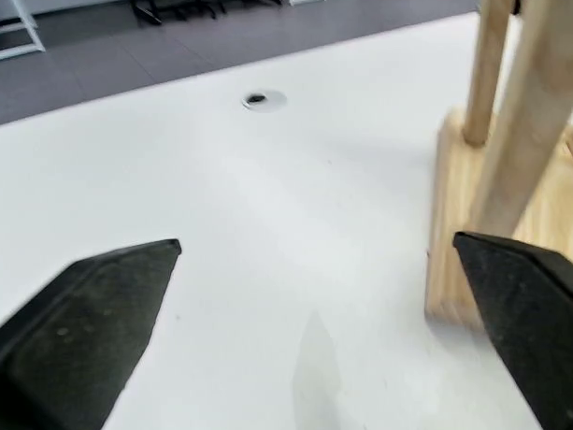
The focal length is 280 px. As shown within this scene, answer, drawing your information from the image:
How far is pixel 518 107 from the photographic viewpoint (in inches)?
4.28

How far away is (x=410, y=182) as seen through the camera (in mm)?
274

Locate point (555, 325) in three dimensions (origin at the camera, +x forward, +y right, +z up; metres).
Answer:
(0.054, 0.056, -0.023)

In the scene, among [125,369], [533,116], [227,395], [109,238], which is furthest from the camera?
[109,238]

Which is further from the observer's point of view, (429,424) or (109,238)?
(109,238)

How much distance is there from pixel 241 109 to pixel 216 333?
1.000 ft

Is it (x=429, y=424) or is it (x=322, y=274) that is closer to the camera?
(x=429, y=424)

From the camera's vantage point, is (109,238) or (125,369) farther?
(109,238)

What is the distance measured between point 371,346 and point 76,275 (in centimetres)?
15.9

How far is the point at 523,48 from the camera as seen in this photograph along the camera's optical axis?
0.336ft

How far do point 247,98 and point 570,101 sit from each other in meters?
0.371

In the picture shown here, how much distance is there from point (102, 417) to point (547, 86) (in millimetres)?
169

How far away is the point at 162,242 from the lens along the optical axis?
90 mm

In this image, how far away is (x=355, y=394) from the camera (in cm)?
14.9

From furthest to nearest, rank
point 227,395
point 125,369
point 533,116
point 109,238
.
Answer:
1. point 109,238
2. point 227,395
3. point 533,116
4. point 125,369

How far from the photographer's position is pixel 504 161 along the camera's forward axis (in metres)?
0.119

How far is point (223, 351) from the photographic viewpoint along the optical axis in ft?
0.553

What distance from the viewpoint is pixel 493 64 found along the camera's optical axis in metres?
0.231

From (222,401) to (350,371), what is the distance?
73 millimetres

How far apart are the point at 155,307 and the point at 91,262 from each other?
2.5 cm

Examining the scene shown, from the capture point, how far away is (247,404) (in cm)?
14.8

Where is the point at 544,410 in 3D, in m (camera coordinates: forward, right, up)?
(0.056, 0.056, -0.043)

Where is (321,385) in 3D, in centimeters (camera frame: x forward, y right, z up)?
(15.3, 1.9, -9.6)
